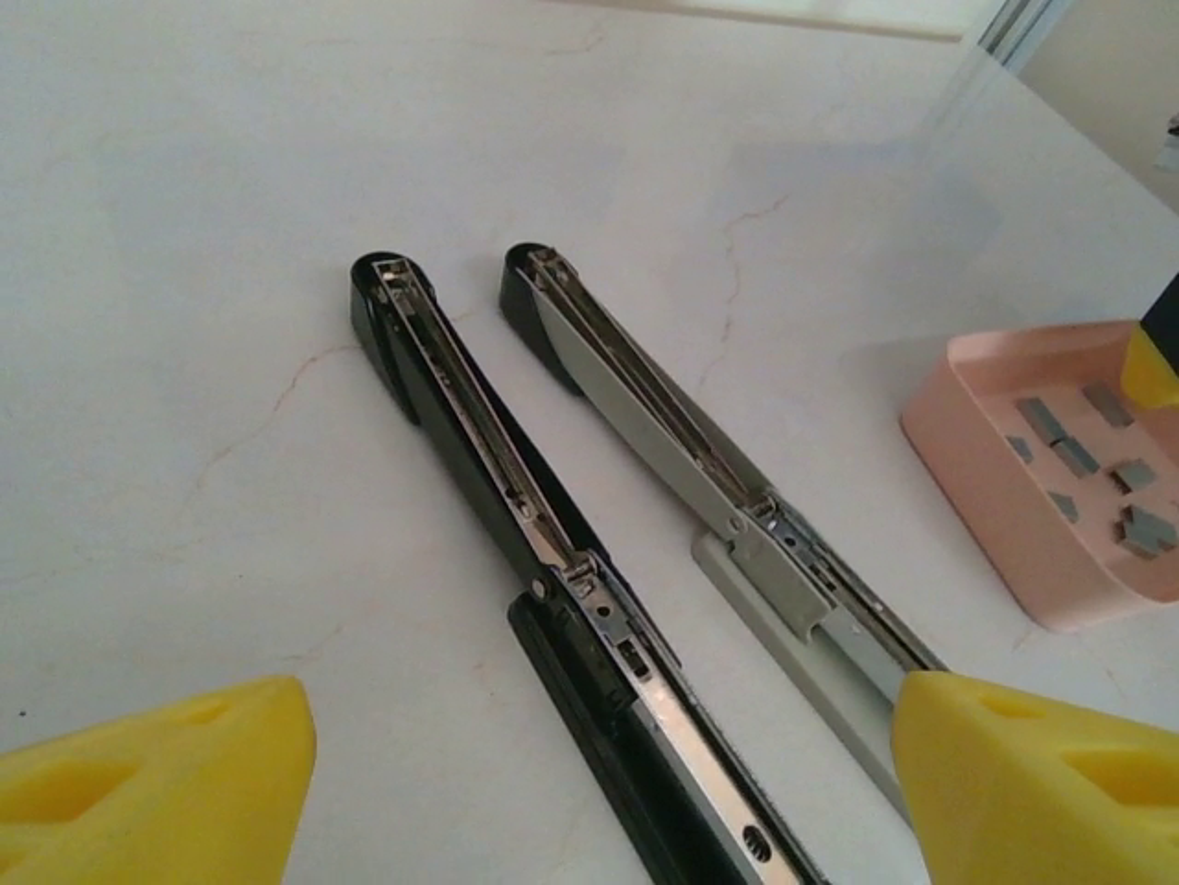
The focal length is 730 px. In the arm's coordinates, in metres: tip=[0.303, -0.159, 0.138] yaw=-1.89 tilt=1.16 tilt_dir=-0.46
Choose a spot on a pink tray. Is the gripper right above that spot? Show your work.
Pink tray: pixel (1074, 579)
Spot straight below the gripper: (462, 870)
Error right in the image: about 0.212 m
Error up in the image: about 0.097 m
Image right, in the arm's axes = (cos(yaw), sin(yaw)) = (cos(-1.89), sin(-1.89)) = (-0.314, -0.949)
Image up, in the arm's axes = (-sin(yaw), cos(yaw)) = (0.949, -0.314)
Move = error right * image right + error up * image up = 0.212 * (-0.314, -0.949) + 0.097 * (0.949, -0.314) = (0.025, -0.232) m
Goal = tip + move = (0.303, -0.159) + (0.025, -0.232) = (0.328, -0.391) m
Length of the move = sqrt(0.025^2 + (-0.232)^2) = 0.233 m
Lined up (within 0.02 m)? 0.233 >= 0.02, so no
